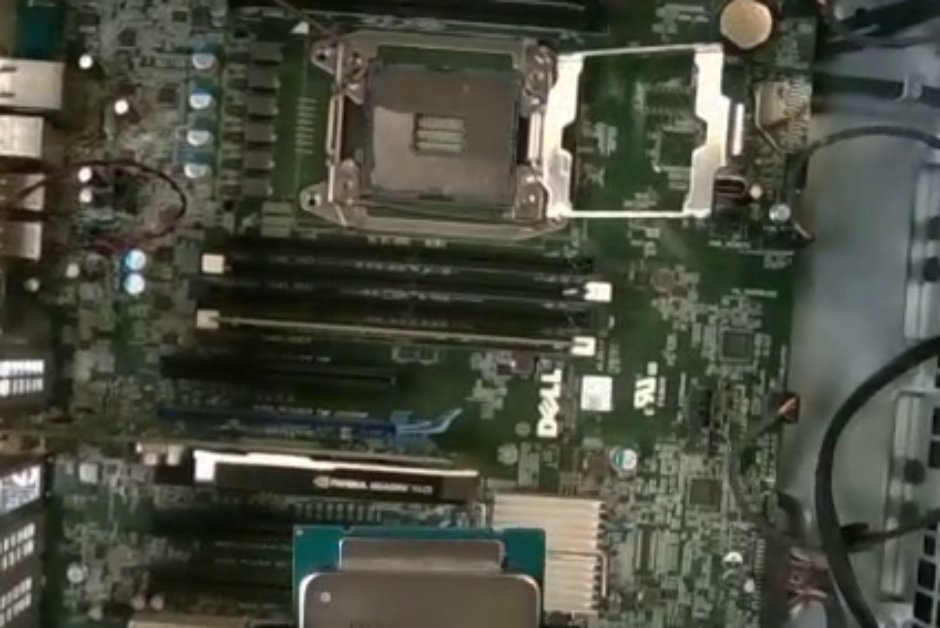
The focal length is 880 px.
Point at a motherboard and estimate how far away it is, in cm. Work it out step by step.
Pixel: (428, 245)
Opposite edges: (41, 291), (788, 315)
Size in pixels = √((788 − 41)² + (315 − 291)²) = 747 px
Real size ≈ 29.3 cm
Depth = focal length × real size ÷ size in pixels = 880 × 29.3 ÷ 747 = 34.5 cm
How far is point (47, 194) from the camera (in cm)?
33.2
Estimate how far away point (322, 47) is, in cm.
33.8
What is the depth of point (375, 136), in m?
0.337
